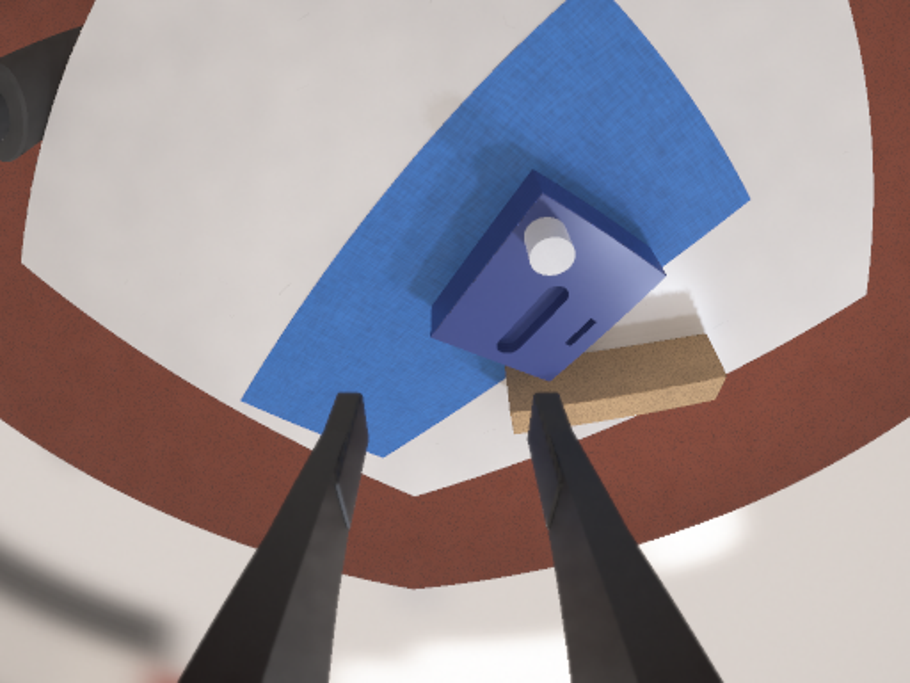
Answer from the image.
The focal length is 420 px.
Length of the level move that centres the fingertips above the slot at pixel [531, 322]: 137 mm
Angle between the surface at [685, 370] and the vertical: 0 degrees
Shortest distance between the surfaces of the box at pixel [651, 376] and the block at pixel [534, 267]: 9 mm
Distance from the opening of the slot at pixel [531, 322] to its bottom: 10 mm
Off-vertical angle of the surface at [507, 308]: 90 degrees
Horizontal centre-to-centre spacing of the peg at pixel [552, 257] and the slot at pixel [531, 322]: 74 mm
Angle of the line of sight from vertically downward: 47 degrees
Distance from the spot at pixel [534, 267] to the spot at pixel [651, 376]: 185 mm
